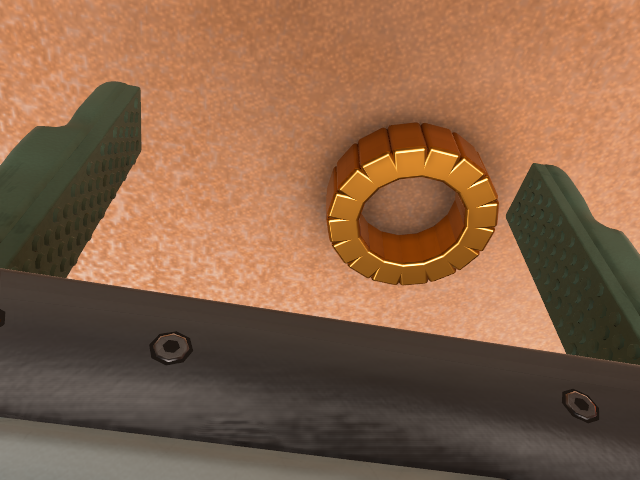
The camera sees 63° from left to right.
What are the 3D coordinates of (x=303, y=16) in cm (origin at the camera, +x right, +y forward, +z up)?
(-0.7, 21.8, 9.3)

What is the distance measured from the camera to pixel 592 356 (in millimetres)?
111

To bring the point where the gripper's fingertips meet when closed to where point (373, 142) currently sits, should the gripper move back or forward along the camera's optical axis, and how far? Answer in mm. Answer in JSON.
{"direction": "forward", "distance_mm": 90}

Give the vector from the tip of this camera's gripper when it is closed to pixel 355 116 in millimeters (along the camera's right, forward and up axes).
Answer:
(12, 95, 34)

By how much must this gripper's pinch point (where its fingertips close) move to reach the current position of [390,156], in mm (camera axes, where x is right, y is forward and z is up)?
(26, 78, 12)

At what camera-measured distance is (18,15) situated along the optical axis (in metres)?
0.219

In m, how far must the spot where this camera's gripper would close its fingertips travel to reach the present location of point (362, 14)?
0.097

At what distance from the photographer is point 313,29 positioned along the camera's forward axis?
0.221 metres

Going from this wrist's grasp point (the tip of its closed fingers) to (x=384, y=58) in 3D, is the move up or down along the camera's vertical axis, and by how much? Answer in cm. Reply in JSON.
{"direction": "up", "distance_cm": 5.5}

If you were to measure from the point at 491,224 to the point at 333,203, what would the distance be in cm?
7.7

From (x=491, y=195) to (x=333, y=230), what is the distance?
0.247ft

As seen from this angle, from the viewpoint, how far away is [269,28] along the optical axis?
221mm

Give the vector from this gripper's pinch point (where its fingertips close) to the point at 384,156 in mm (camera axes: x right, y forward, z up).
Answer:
(23, 78, 12)

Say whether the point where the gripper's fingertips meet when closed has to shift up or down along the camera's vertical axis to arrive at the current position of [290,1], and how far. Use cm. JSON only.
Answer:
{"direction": "up", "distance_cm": 7.4}

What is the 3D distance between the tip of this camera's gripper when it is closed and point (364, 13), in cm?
9.7

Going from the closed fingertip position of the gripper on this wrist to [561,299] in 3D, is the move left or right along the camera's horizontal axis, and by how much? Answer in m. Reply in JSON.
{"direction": "right", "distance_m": 0.053}

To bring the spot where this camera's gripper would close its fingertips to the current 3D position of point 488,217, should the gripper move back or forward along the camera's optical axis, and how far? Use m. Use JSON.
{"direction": "forward", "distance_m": 0.097}

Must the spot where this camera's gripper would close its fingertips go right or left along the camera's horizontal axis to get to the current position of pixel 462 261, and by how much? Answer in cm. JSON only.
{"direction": "right", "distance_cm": 6.7}

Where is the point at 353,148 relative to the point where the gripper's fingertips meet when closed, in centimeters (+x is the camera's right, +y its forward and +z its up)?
(1.1, 9.8, 1.9)

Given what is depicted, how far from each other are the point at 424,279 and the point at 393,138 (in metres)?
0.079
